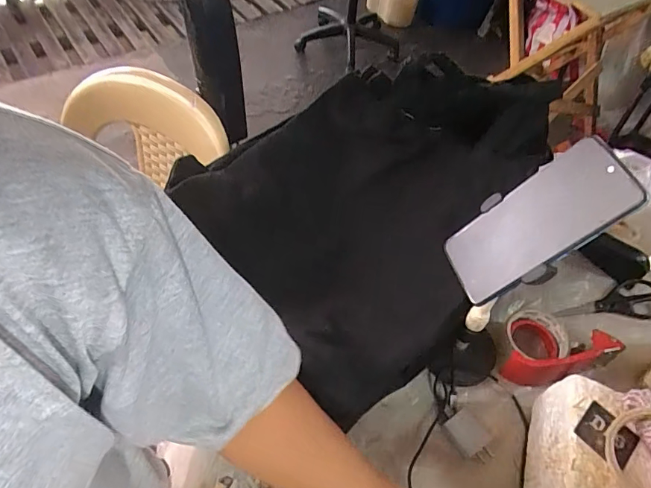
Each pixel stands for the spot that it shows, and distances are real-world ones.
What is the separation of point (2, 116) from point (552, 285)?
0.747 m

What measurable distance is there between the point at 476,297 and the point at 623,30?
2.179m

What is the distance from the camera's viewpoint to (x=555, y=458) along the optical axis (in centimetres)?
49.2

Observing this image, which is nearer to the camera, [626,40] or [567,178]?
[567,178]

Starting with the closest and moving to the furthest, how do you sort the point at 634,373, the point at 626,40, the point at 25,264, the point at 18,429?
1. the point at 25,264
2. the point at 18,429
3. the point at 634,373
4. the point at 626,40

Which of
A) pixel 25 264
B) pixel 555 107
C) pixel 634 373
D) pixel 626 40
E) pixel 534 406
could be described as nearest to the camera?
pixel 25 264

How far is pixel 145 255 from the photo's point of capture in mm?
219

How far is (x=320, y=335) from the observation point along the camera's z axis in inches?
20.20

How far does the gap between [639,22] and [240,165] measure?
2.099m

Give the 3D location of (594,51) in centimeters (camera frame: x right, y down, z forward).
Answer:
(128.0, -91.9, 208.1)

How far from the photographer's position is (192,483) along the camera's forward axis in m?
0.877

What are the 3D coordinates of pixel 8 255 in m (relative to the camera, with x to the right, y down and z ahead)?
(-0.114, 0.004, 0.162)

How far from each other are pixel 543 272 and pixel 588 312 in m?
0.409

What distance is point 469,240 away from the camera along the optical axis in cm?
42.9

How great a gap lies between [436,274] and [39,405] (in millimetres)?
506

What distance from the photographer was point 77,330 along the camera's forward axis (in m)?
0.185

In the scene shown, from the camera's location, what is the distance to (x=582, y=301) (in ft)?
2.339

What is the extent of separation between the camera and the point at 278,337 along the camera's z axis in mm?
367

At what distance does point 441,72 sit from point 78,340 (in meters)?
0.847

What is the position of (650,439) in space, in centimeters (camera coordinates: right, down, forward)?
(33.9, 20.4, 46.1)

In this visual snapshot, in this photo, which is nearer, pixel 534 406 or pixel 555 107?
pixel 534 406

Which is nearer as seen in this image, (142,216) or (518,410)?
(142,216)

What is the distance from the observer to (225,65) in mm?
789
